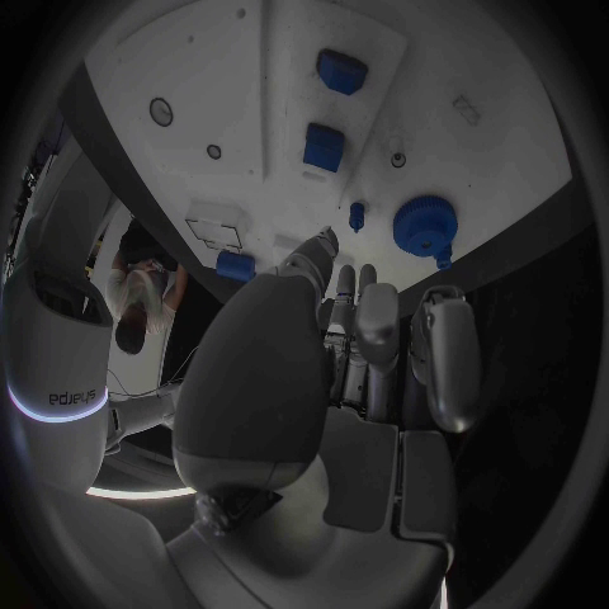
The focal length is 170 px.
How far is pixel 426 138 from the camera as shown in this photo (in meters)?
0.073

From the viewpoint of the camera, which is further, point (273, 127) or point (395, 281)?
point (395, 281)

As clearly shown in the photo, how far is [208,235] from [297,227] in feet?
0.366

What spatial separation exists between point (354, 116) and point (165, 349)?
1843 millimetres

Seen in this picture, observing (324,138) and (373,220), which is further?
(373,220)

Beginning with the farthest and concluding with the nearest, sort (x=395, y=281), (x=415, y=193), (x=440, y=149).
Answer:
(x=395, y=281) > (x=415, y=193) > (x=440, y=149)

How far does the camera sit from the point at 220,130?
0.279ft

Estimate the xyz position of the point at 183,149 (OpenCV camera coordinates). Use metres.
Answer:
(-0.101, -0.102, 0.096)

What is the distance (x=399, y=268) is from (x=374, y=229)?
7.7cm

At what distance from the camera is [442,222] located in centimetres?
11.1

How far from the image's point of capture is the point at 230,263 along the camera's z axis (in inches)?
9.64

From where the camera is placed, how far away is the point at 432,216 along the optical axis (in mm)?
110

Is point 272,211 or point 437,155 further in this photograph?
point 272,211

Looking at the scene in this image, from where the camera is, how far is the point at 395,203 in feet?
0.416

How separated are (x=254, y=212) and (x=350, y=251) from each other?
0.118m

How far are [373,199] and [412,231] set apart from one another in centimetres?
4.0

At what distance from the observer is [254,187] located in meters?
0.140

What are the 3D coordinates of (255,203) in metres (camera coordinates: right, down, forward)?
(-0.053, -0.083, 0.159)

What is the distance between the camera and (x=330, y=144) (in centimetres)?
8.1

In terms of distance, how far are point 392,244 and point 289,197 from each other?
0.384 ft

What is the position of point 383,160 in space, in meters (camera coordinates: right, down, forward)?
(0.053, -0.081, 0.097)

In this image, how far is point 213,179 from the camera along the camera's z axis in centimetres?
13.3

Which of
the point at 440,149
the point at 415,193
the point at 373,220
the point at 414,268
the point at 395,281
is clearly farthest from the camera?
the point at 395,281
